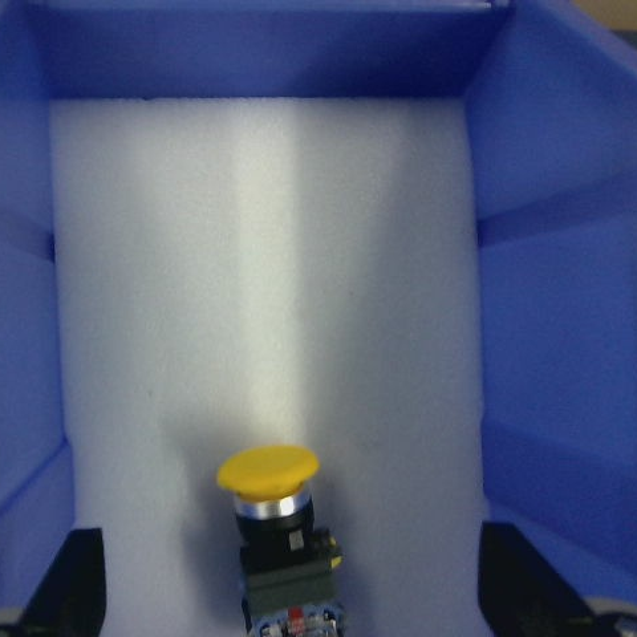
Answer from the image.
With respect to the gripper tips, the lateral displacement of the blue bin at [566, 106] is 9.2 cm right.
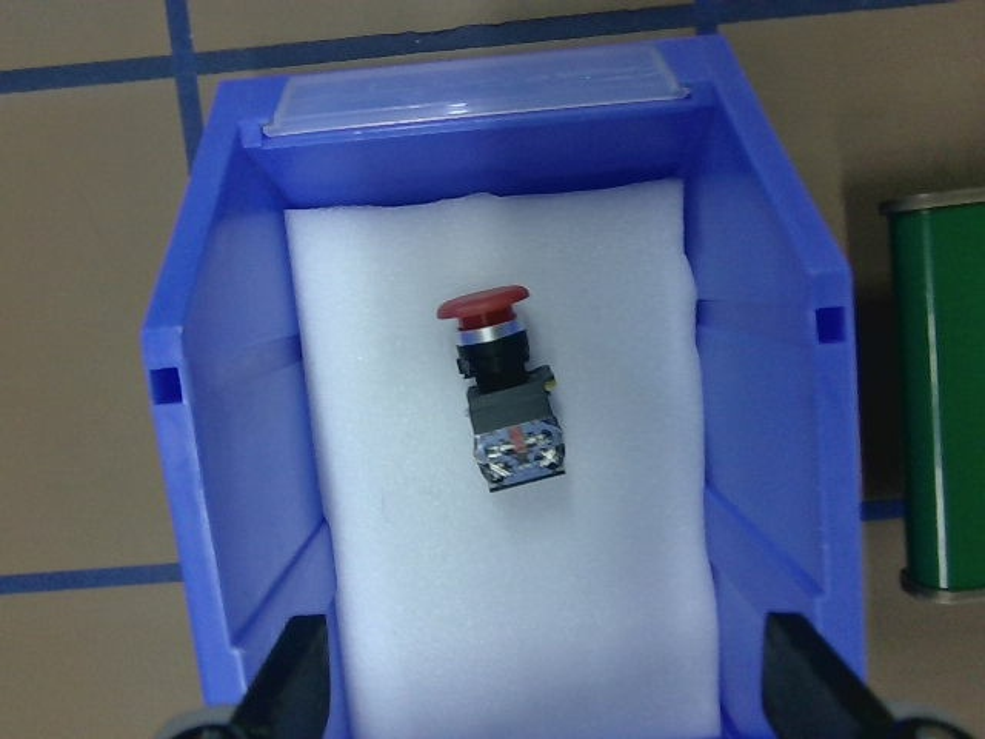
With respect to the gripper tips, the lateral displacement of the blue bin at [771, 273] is 7.4 cm right.
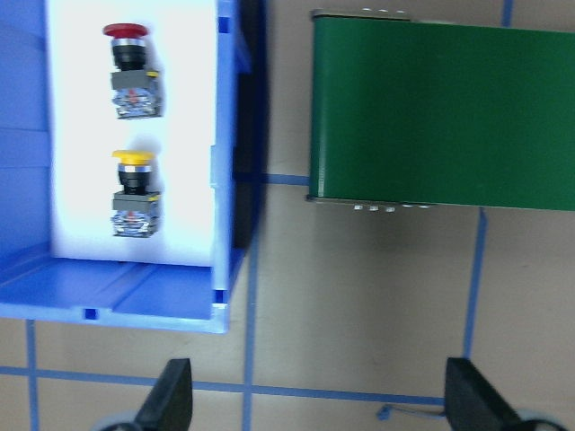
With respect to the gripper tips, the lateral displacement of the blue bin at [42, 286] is 21.9 cm left.
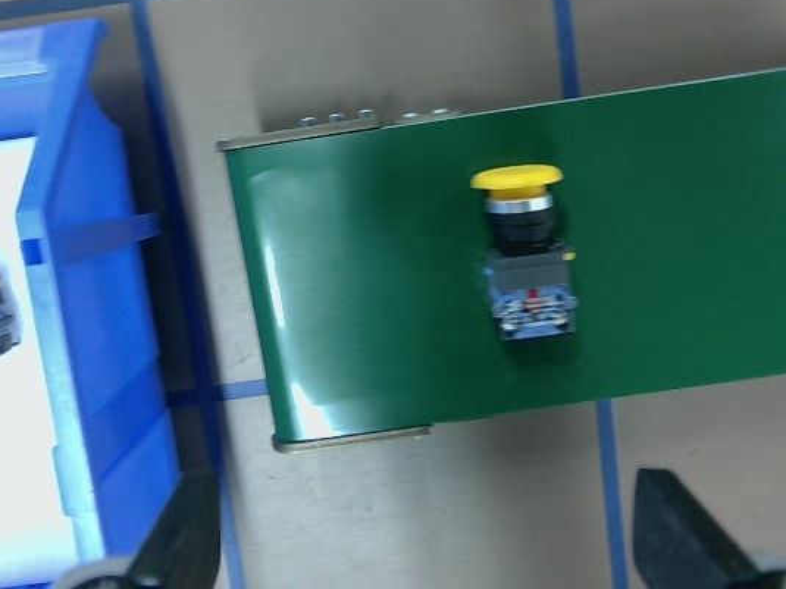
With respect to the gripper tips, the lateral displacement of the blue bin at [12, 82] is 19.2 cm left.
